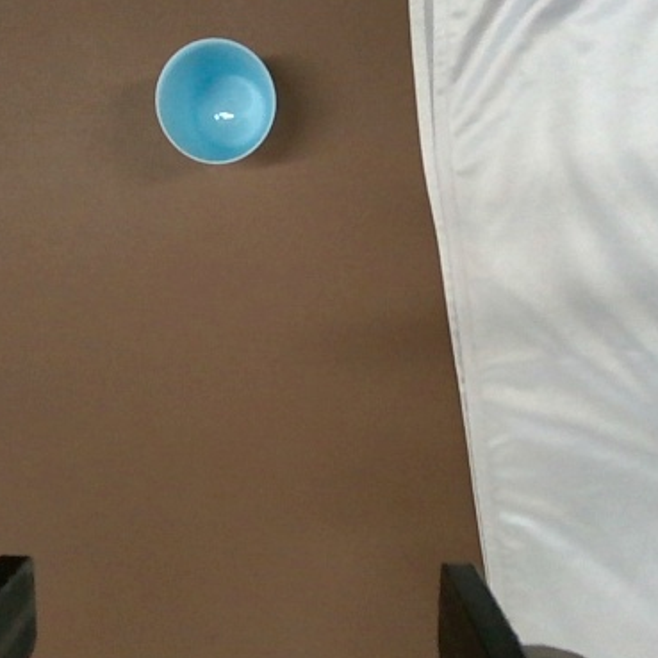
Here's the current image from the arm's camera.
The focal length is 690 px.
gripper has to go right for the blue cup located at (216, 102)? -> nope
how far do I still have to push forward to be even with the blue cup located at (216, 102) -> 14.4 inches ahead.
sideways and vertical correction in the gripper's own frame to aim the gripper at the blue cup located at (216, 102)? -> You'd move 1.5 inches to the left and 8.0 inches up.
